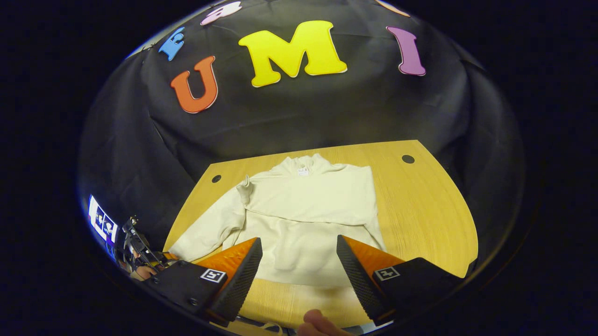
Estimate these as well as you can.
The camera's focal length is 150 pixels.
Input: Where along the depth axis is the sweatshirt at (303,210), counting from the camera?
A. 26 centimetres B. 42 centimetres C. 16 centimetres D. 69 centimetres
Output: B
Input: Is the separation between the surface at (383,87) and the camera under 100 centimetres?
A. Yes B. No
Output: A
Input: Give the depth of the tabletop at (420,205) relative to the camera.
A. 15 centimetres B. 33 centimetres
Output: B
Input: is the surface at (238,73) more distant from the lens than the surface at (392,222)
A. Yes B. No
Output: A
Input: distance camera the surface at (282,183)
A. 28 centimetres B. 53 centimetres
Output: B
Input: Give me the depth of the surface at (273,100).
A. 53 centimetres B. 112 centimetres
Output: A
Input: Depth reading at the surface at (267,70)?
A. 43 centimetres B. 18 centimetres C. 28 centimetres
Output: A
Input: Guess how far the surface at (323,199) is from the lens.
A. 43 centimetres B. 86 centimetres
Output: A
